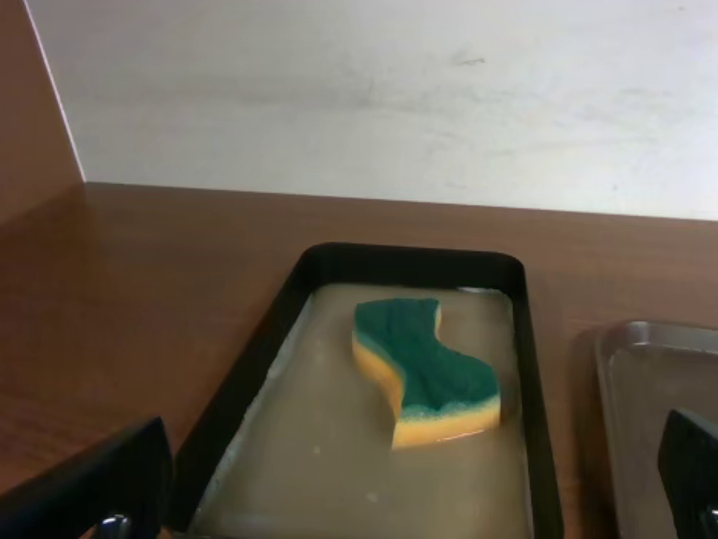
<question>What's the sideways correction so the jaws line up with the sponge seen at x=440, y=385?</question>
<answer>Looks like 1.3 cm to the right.</answer>
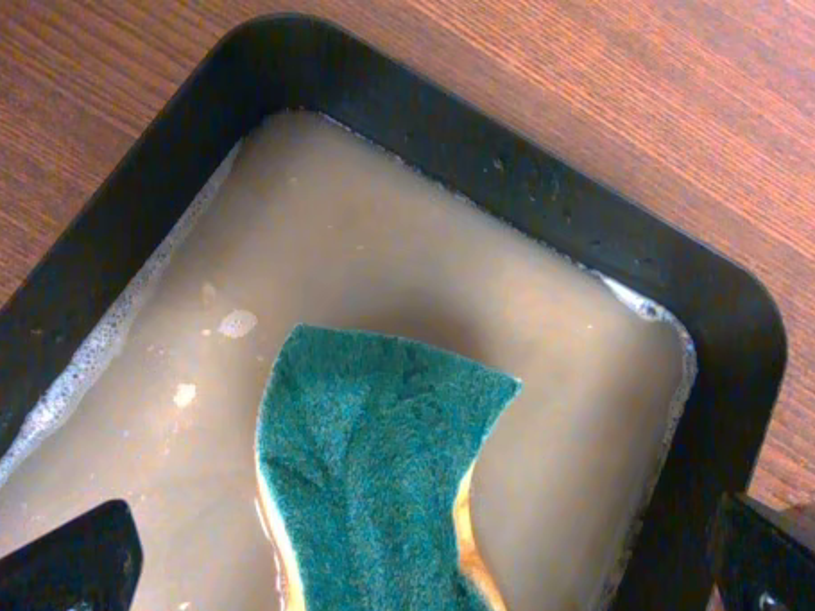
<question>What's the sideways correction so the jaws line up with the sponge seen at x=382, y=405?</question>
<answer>Looks like 1.2 cm to the left.</answer>
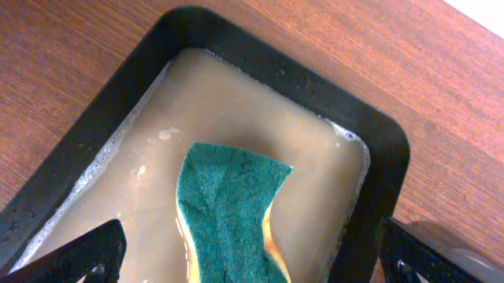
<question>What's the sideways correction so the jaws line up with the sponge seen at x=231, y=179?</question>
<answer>Looks like 1.2 cm to the left.</answer>
